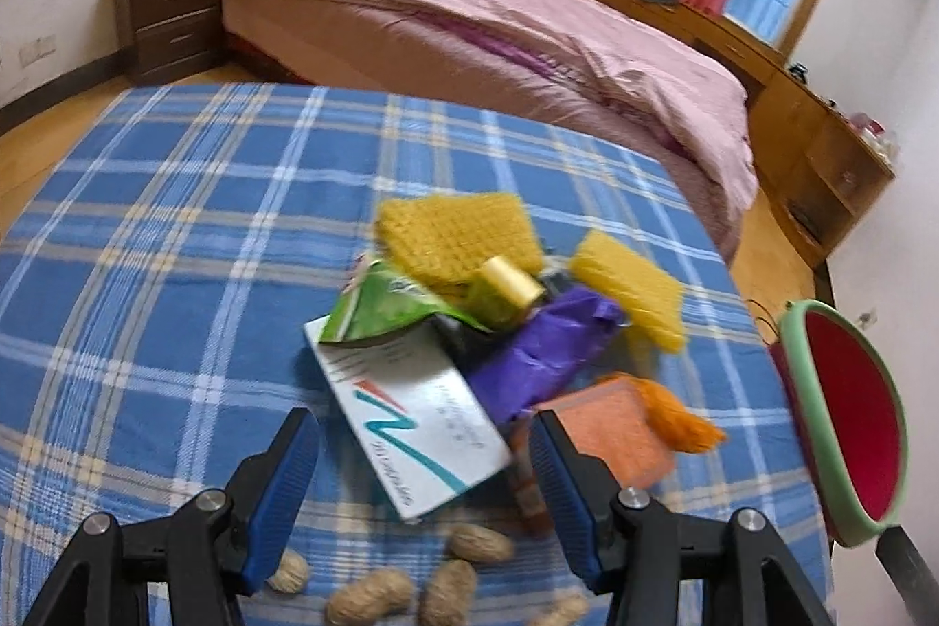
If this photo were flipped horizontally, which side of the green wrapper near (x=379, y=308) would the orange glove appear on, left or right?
left
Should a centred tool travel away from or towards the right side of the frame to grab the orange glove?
towards
